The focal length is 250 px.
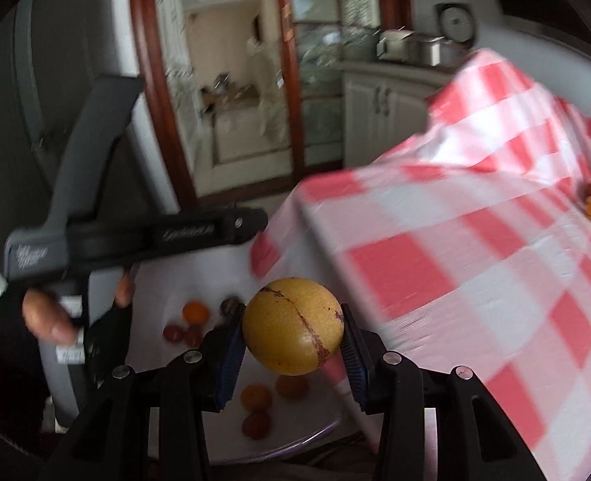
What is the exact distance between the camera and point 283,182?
165.9 centimetres

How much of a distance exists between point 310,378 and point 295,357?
0.244 m

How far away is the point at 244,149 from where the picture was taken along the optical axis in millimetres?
2257

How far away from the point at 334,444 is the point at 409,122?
3.280 feet

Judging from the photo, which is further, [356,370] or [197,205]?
[197,205]

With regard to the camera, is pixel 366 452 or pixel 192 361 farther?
pixel 366 452

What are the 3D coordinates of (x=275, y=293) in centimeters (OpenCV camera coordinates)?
(-0.8, 2.2, 9.9)

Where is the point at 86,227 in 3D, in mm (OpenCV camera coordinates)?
(-81, -6, 70)

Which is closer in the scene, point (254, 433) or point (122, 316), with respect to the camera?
point (122, 316)

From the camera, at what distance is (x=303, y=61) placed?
1.200m

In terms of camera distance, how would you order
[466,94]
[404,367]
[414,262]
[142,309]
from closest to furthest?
[404,367] < [414,262] < [466,94] < [142,309]

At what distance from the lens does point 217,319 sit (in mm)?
372

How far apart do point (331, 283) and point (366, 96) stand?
1171 millimetres

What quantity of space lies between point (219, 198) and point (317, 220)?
59.86 inches

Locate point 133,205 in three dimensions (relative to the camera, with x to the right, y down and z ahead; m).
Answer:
(-0.996, -0.221, 1.270)

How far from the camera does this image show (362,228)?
171 millimetres

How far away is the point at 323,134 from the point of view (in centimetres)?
153.6

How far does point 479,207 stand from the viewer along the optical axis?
185 mm

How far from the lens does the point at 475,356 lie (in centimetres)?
9.1

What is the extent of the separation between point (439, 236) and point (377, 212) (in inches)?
2.05

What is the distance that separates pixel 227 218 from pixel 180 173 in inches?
56.71

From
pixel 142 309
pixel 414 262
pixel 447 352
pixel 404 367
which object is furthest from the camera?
pixel 142 309

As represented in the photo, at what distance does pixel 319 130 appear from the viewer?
151.0 cm
